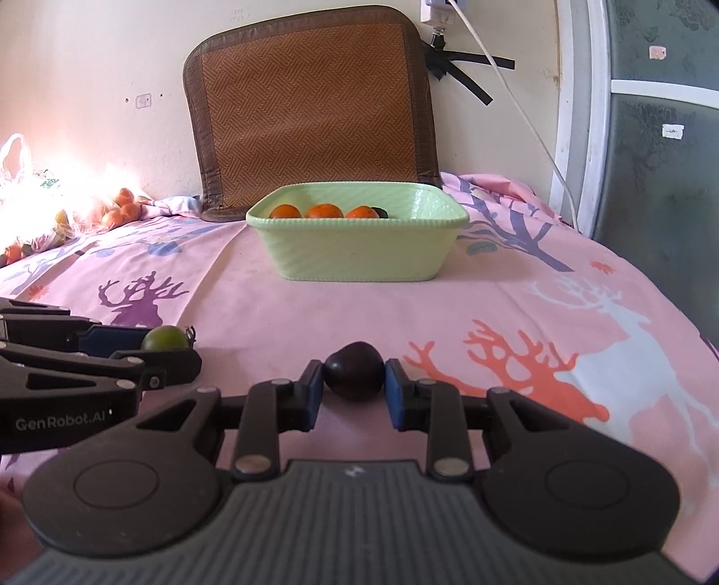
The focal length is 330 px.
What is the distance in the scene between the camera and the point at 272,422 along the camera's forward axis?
7.2 centimetres

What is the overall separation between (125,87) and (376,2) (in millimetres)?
461

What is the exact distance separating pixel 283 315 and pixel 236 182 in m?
0.382

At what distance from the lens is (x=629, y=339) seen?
7.19 inches

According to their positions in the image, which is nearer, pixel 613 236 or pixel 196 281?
pixel 196 281

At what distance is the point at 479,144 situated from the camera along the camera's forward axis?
0.513 m

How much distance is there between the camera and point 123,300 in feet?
0.772

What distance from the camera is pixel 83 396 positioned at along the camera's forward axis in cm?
7.2

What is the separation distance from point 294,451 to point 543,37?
0.706 metres

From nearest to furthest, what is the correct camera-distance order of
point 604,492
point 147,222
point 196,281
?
point 604,492
point 196,281
point 147,222

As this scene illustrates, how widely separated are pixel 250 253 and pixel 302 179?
0.245 metres

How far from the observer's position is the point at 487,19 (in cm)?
40.0

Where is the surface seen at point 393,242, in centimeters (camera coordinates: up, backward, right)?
(3.3, -23.4, 2.9)

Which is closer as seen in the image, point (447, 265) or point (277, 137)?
point (447, 265)

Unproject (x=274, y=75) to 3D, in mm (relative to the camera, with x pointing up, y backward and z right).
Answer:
(332, -435, -121)

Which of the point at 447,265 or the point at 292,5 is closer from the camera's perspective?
the point at 447,265

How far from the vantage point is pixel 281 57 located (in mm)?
418

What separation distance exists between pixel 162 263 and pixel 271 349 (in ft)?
0.646

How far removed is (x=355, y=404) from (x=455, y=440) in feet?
0.278

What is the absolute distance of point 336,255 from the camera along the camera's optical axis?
24.4 centimetres

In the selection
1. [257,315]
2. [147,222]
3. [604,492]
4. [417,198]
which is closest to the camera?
[604,492]

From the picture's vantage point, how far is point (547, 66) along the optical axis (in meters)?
0.436

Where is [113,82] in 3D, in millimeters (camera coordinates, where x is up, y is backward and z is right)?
(382, -410, -440)
